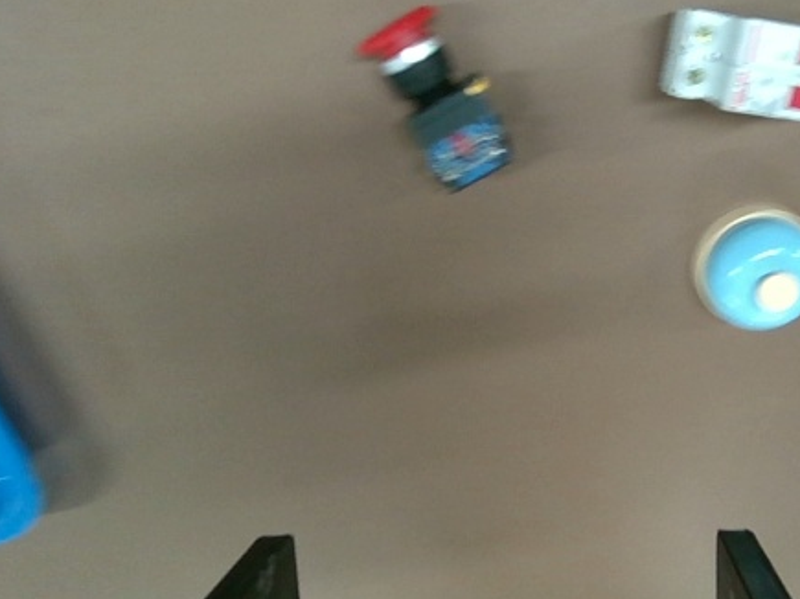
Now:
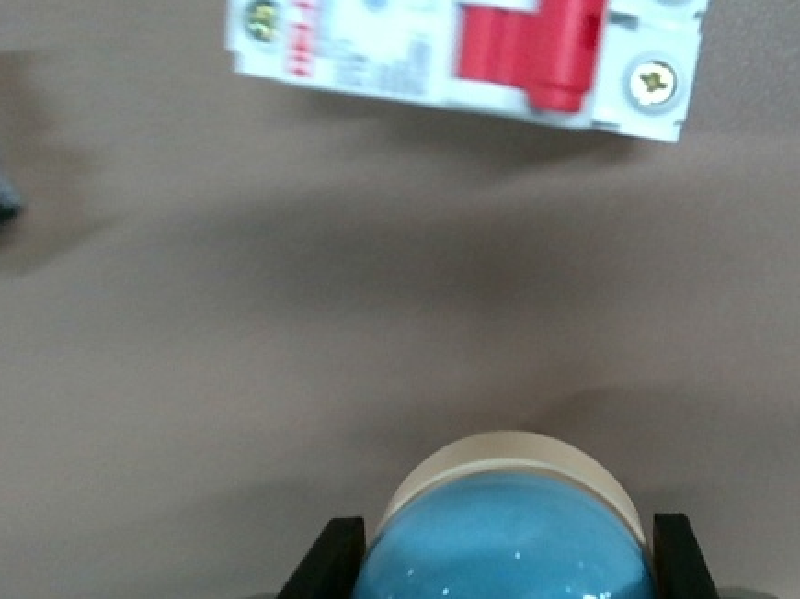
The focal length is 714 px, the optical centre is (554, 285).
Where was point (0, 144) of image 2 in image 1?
[505, 114]
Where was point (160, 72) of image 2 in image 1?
[586, 79]
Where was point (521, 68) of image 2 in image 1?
out of view
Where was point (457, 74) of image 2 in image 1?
[786, 108]
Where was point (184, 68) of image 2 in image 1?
[598, 78]
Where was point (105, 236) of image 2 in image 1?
[549, 157]
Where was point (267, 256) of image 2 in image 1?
[626, 165]
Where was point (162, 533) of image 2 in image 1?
[556, 302]
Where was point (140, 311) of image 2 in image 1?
[561, 193]
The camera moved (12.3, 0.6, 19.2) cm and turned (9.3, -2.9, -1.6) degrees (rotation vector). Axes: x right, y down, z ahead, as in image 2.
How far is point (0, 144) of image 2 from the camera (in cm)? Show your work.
In image 1: (505, 114)
Lens distortion: small
With the camera's turn undone = (505, 114) rotated by (-9.3, 2.9, 1.6) degrees = (545, 232)
Disparity in x = 545 - 0 = 545 px
Pixels from centre = 545 - 554 = -9 px
Depth = (focal length * move right - pixels from centre * move ahead) / disparity = (714 * 12.3 - (-9) * 19.2) / 545 = (8782.2 - (-172.8)) / 545 = 8955 / 545 = 16.4 cm
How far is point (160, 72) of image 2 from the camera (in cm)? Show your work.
In image 1: (586, 79)
Lens distortion: small
With the camera's turn undone = (586, 79) rotated by (-9.3, 2.9, 1.6) degrees = (625, 201)
Disparity in x = 625 - 160 = 465 px
Pixels from centre = 625 - 554 = 71 px
Depth = (focal length * move right - pixels from centre * move ahead) / disparity = (714 * 12.3 - 71 * 19.2) / 465 = (8782.2 - 1363.2) / 465 = 7419 / 465 = 16.0 cm
